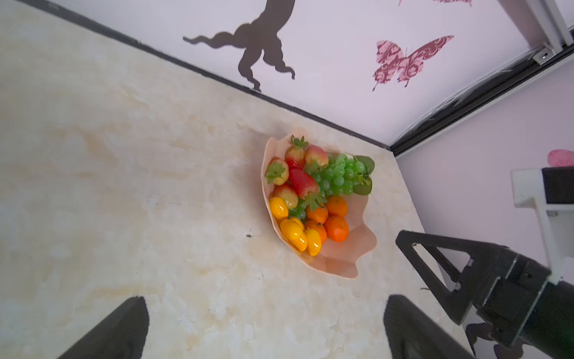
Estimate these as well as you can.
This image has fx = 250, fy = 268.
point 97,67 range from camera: 13 inches
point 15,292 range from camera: 8 inches
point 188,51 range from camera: 19 inches
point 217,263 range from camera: 13 inches
